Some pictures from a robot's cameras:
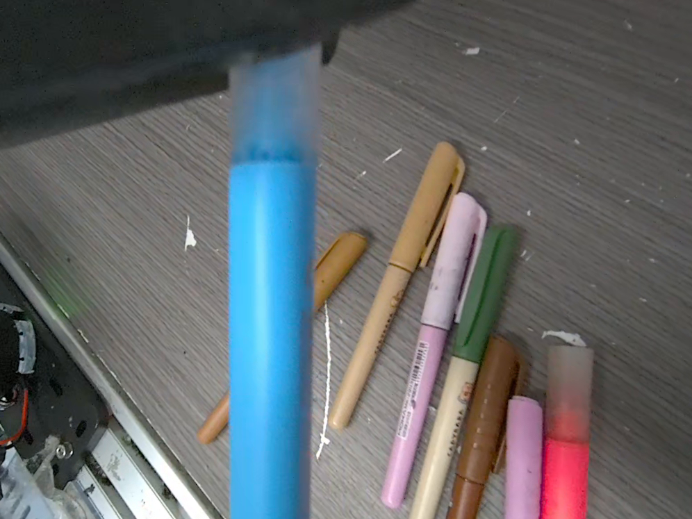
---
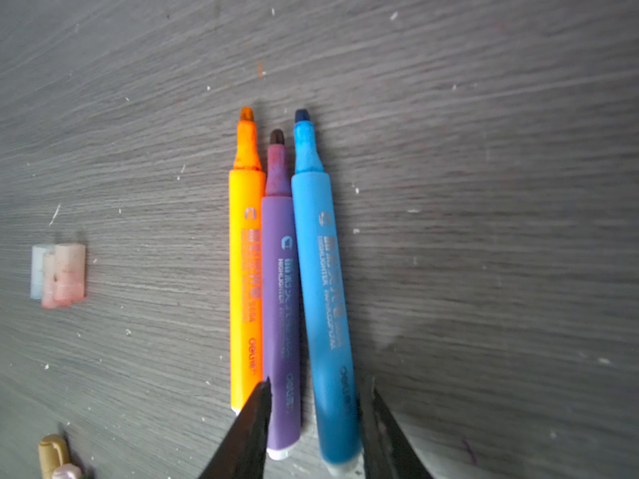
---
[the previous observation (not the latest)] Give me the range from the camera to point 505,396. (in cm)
Around 20.4 cm.
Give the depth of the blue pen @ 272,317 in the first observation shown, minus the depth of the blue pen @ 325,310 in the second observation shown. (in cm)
-2.2 cm.
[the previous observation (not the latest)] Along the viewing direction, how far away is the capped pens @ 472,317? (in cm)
Around 20.9 cm.
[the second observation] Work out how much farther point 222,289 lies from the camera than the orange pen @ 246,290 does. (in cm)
Around 2.4 cm.
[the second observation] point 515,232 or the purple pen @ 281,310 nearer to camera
Point 515,232.
